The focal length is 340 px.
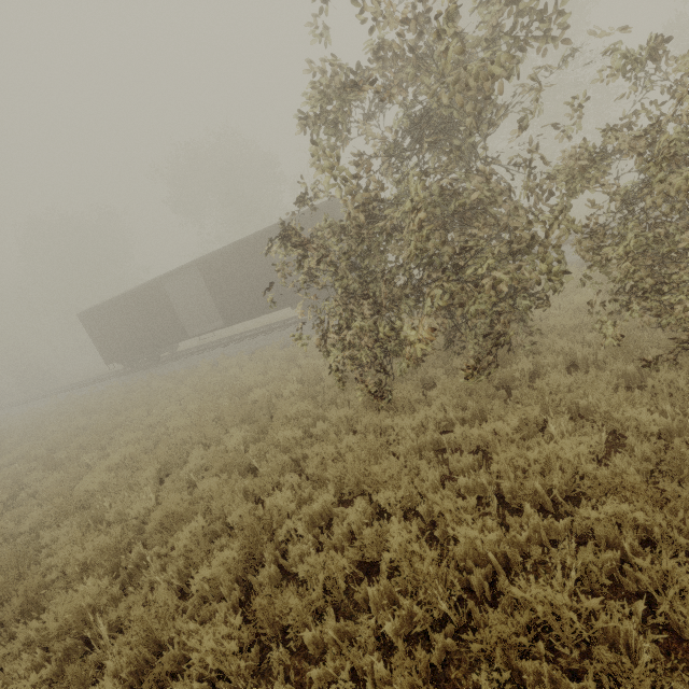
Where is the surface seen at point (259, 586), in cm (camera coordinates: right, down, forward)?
(-107, 305, 434)

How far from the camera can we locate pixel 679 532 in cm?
330

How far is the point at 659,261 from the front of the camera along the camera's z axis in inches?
187

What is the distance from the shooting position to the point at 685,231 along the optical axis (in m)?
4.36

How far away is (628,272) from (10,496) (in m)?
15.4

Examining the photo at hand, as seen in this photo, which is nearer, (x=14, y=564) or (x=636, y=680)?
(x=636, y=680)

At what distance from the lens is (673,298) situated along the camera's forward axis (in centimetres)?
448

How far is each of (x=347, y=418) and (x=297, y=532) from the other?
2.90 metres

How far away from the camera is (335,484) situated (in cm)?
559

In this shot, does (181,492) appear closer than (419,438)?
No

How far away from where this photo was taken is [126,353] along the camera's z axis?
71.5 ft

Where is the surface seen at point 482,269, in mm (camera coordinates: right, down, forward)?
(2041, -1104, 5082)

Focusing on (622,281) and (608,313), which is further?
(608,313)

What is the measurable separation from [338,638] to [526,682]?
1.74 metres

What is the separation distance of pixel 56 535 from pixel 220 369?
9.88 meters

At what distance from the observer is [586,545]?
3.56 m

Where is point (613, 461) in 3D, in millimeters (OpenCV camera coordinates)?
(3225, 1403, 4137)

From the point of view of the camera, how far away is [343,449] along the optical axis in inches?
240

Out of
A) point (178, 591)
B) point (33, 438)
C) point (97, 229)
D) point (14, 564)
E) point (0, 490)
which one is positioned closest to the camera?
point (178, 591)

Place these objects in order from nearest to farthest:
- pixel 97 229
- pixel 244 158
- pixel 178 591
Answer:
pixel 178 591 < pixel 244 158 < pixel 97 229

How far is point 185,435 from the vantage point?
368 inches

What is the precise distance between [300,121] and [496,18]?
3.27m

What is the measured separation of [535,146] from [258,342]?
15.1 metres
